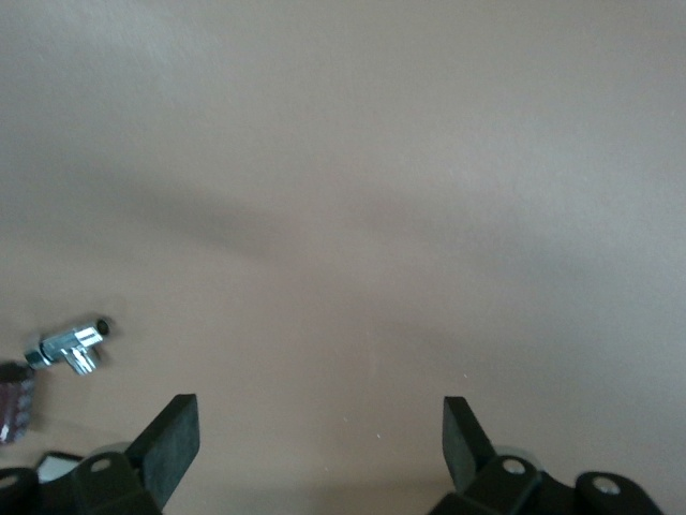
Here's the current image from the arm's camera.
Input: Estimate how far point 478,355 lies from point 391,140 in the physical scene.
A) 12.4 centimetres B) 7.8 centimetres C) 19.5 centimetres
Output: C
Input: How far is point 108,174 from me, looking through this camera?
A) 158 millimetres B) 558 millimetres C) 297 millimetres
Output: C
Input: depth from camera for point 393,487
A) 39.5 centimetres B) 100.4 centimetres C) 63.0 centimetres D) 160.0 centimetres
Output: A
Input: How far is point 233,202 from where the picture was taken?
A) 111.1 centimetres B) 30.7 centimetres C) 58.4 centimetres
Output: B
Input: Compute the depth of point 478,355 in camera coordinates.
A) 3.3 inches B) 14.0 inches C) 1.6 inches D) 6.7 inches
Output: B
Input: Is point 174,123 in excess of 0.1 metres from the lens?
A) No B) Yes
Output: B
